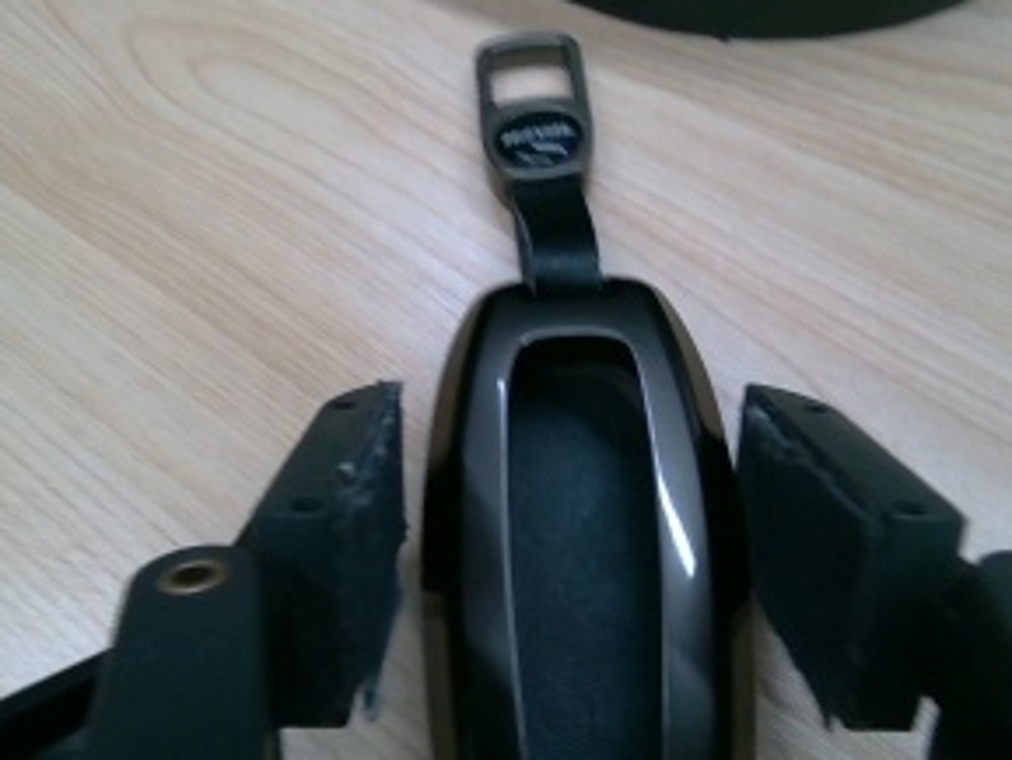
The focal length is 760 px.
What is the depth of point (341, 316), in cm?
13.2
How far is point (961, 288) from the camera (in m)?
0.127
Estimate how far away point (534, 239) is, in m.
0.104
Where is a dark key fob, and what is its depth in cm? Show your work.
Location: (583, 558)
Opposite edges: (425, 518), (737, 518)
Size in pixels = 737 - 425 = 312 px
Physical size ≈ 3.5 cm
Depth = focal length · physical size / size in pixels = 760 · 3.5 / 312 = 8.5 cm
